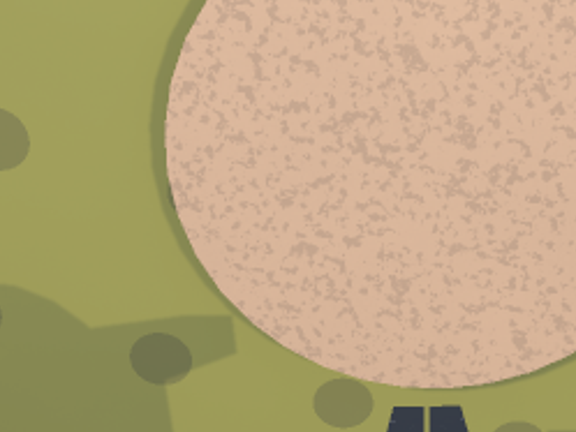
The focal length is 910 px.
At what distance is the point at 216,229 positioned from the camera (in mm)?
176

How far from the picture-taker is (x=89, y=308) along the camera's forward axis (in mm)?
191

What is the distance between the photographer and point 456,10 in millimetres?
153

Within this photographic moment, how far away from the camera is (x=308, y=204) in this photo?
0.172 metres

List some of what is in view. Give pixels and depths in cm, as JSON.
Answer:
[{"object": "coaster", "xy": [438, 132], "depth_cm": 16.3}]

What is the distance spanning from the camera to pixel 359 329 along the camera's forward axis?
0.182 meters

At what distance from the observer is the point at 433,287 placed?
0.578ft

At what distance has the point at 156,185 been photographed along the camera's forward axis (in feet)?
0.583

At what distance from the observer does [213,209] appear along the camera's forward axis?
0.571 ft
